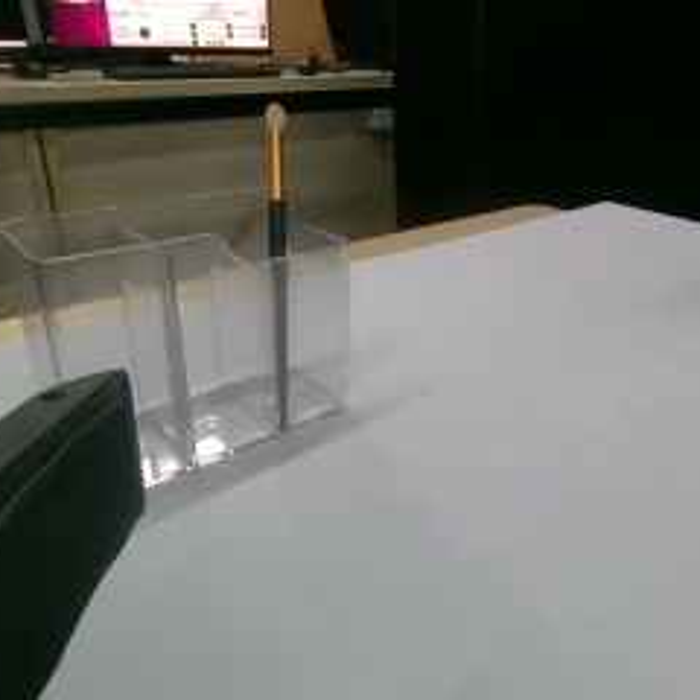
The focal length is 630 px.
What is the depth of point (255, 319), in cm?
26.1
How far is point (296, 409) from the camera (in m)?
0.29
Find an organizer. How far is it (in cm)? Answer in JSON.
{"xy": [156, 293], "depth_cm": 22.9}
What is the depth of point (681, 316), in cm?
43.9
